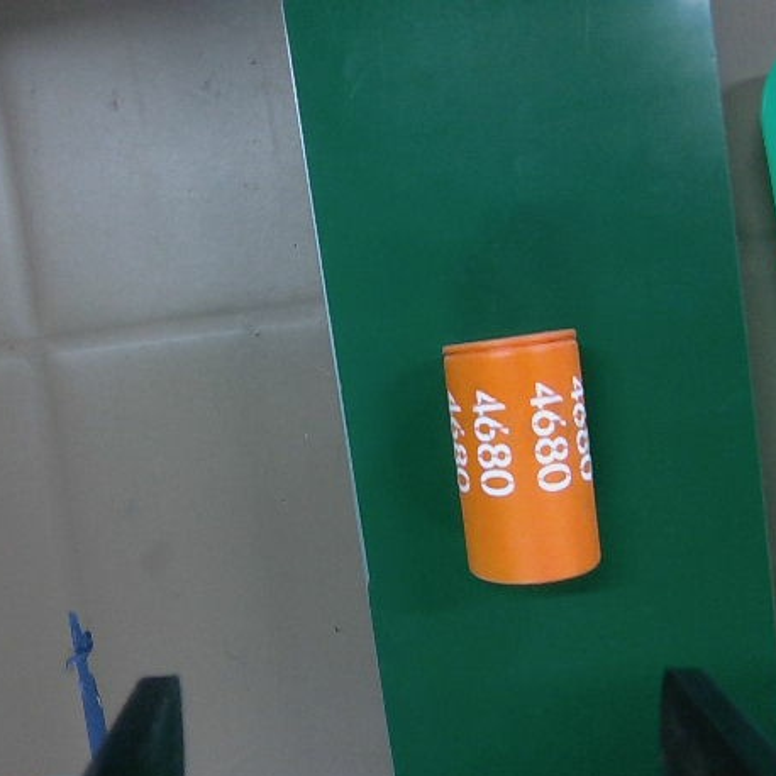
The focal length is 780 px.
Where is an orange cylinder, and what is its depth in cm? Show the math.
Pixel: (522, 456)
Edge pixels: (509, 338), (538, 583)
Apparent size = √((538 − 509)² + (583 − 338)²) = 247 px
Actual size ≈ 8.4 cm
Distance from the camera = focal length × actual size ÷ apparent size = 780 × 8.4 ÷ 247 = 26.5 cm
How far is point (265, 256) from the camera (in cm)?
36.6
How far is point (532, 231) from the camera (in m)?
0.283
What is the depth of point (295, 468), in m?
0.374
